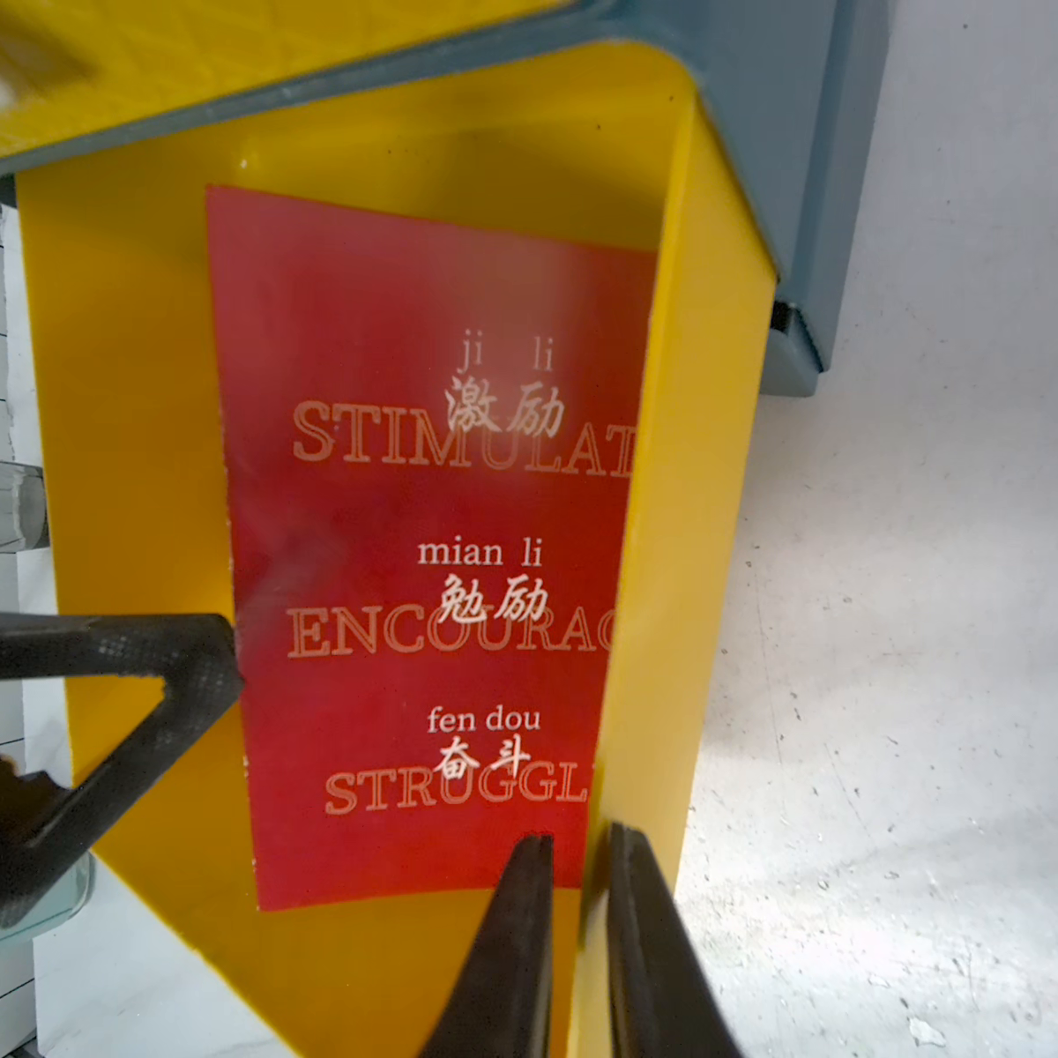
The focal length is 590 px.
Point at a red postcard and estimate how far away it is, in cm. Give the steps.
Pixel: (430, 358)
Endpoints: (429, 221), (477, 887)
Apparent size = √((477 − 429)² + (887 − 221)²) = 668 px
Real size ≈ 13.7 cm
Depth = focal length × real size ÷ apparent size = 590 × 13.7 ÷ 668 = 12.1 cm
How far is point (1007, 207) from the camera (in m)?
0.168
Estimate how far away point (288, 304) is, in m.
0.111
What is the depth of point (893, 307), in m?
0.181
